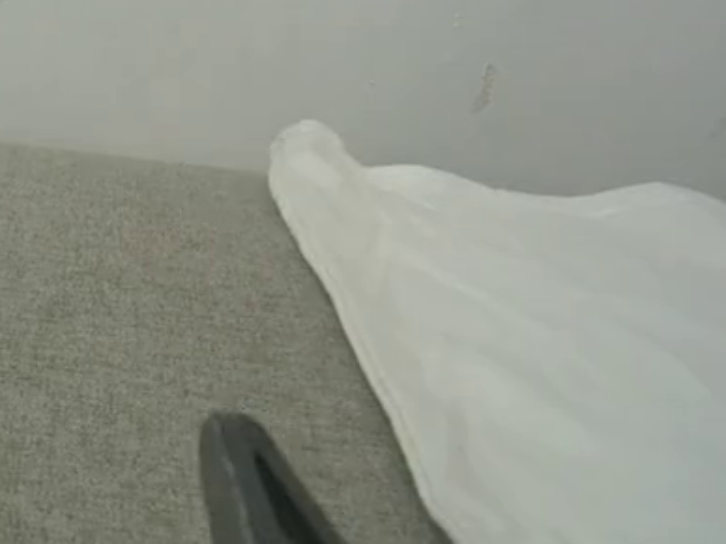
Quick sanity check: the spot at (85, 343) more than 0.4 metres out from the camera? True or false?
False

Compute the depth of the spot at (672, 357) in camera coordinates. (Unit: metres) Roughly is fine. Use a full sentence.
Looking through the camera, the spot at (672, 357) is about 0.24 metres away.

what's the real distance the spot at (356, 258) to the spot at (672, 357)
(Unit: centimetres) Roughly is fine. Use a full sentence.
Between the spot at (356, 258) and the spot at (672, 357), the distance is 7 centimetres.

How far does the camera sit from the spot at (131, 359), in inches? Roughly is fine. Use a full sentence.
Measured from the camera, the spot at (131, 359) is 7 inches away.

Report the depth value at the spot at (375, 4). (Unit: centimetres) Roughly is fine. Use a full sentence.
From the lens, the spot at (375, 4) is about 43 centimetres away.

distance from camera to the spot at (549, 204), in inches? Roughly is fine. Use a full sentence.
From where the picture was taken, the spot at (549, 204) is about 13 inches away.

